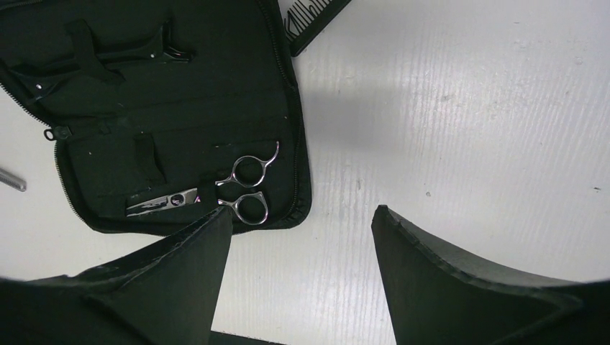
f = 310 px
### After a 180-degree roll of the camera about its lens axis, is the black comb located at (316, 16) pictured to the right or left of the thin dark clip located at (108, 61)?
left

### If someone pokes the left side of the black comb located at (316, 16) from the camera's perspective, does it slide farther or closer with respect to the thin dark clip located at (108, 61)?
farther

